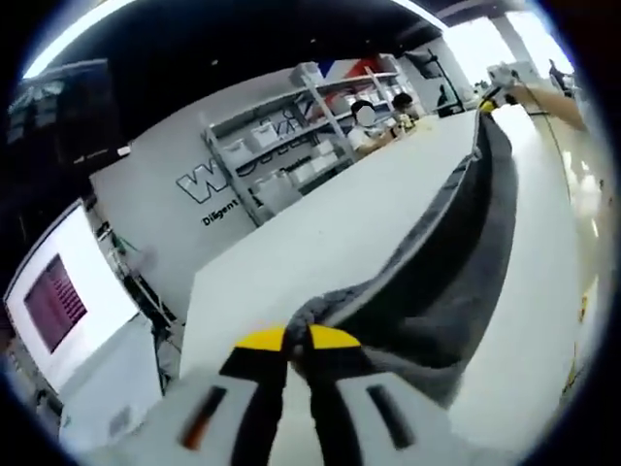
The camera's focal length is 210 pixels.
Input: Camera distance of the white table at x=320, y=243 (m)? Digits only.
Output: 0.50
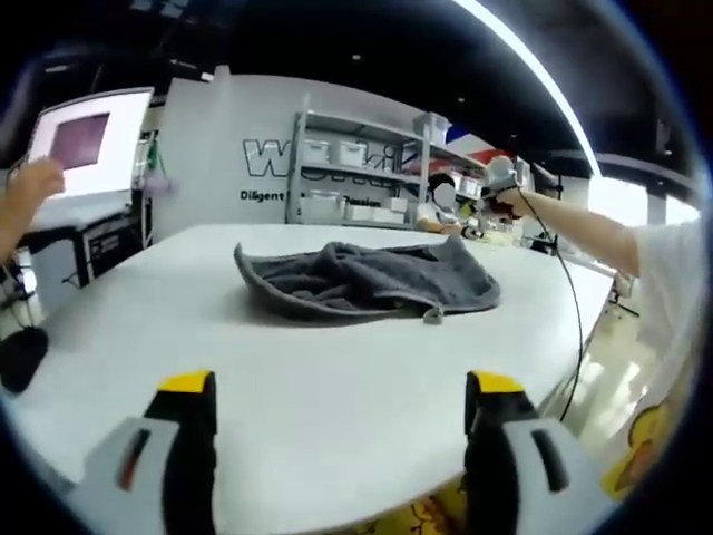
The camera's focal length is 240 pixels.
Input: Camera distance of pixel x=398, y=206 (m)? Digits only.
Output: 2.66
